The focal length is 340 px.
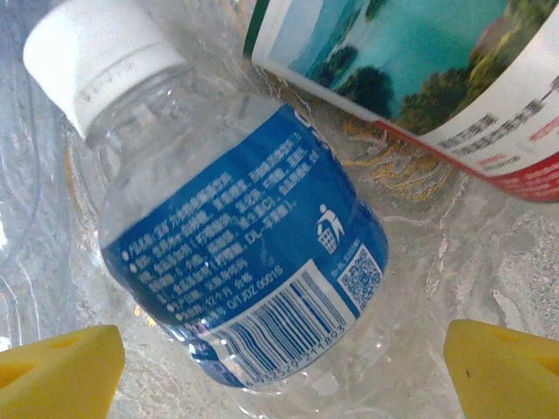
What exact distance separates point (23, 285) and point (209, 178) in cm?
10.9

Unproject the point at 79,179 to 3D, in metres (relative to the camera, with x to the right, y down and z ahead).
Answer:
(-0.070, -0.011, 0.119)

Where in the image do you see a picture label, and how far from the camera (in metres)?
(420, 78), 0.070 metres

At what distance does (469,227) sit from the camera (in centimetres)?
13.9

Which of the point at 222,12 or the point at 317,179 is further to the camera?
the point at 222,12

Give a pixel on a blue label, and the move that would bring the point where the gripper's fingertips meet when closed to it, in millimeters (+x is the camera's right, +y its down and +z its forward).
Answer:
(237, 287), offset (-9, -20, -27)

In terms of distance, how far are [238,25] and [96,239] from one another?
0.091 meters

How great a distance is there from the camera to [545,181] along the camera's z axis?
0.274 feet

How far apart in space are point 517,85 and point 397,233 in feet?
0.254

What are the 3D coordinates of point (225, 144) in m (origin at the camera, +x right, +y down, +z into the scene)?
(-0.011, -0.013, 0.066)

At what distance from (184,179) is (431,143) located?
0.061 metres

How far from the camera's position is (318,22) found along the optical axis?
0.065m

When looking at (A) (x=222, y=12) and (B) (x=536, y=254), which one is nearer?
(A) (x=222, y=12)

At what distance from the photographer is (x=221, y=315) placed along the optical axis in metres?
0.068

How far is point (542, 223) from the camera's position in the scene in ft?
0.466

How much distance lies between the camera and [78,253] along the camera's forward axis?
0.125m

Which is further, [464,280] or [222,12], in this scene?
[464,280]

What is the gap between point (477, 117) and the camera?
2.89 inches

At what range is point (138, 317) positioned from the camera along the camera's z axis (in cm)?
13.4
